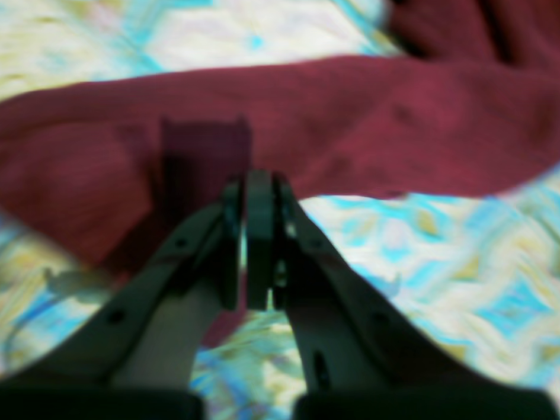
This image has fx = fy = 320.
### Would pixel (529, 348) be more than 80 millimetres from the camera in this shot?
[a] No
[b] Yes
b

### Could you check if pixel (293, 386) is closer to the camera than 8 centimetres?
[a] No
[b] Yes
a

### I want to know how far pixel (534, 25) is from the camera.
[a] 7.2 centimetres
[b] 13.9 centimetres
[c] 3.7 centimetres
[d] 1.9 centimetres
b

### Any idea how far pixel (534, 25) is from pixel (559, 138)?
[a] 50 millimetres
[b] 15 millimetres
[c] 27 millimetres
a

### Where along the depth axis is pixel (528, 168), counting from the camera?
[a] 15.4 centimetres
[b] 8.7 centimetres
a

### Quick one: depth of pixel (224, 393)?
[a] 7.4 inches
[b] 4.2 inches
a

